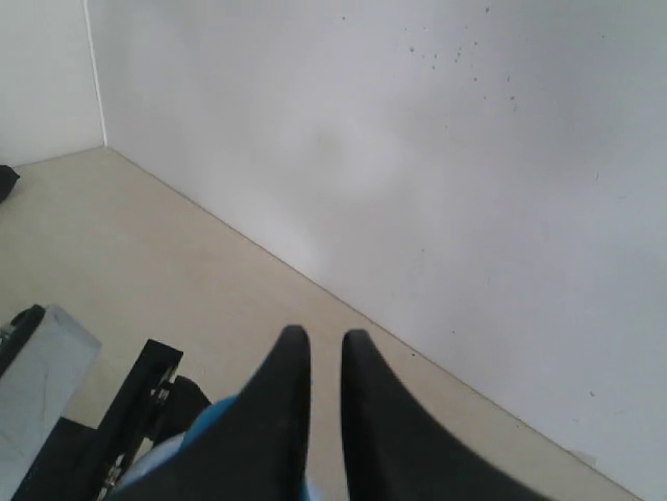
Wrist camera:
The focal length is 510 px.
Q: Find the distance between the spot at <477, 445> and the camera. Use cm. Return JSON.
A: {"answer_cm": 41.6}
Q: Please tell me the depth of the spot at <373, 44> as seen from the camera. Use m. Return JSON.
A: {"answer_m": 0.403}
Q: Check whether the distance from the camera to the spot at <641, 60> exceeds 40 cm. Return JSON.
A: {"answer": false}
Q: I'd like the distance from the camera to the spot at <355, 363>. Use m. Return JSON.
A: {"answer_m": 0.093}
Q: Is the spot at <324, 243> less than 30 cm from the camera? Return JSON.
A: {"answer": false}
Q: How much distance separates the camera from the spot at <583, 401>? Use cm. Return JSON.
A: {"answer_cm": 39.2}
